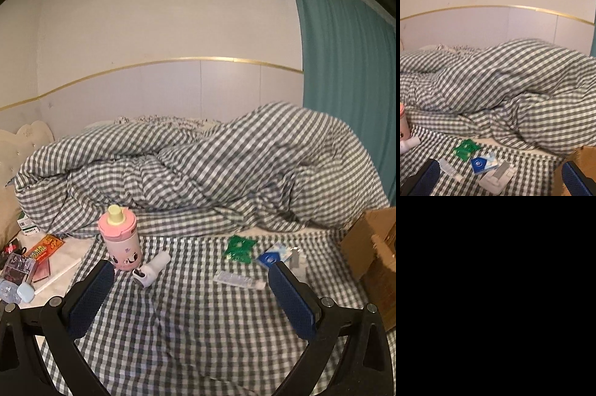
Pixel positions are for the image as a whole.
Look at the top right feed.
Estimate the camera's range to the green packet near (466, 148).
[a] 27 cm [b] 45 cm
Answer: [b]
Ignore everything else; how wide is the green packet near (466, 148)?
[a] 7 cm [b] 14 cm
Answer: [a]
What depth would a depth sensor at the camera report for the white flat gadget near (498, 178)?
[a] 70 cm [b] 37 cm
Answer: [b]
